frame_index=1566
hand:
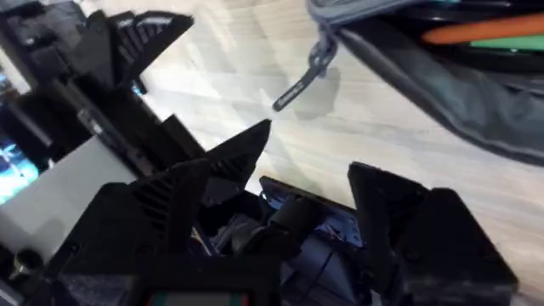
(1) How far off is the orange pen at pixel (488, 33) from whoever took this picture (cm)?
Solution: 15.7 cm
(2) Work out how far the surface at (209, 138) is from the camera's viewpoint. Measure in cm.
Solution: 62.0 cm
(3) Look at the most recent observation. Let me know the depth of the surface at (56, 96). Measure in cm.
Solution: 28.6 cm
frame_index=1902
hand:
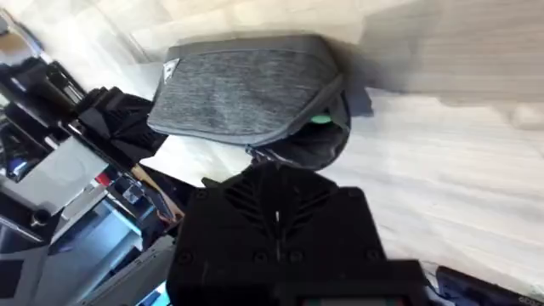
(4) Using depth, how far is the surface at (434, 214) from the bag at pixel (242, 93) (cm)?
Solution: 21.9 cm
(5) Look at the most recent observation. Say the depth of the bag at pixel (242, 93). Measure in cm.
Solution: 24.0 cm
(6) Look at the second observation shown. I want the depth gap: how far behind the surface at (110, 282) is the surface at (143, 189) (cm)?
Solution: 130.8 cm
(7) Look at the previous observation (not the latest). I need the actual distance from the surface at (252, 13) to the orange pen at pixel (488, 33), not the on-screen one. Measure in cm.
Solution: 24.5 cm
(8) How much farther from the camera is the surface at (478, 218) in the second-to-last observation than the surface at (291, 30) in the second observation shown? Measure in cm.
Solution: 6.4 cm
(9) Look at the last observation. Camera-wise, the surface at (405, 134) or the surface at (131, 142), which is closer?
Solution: the surface at (405, 134)
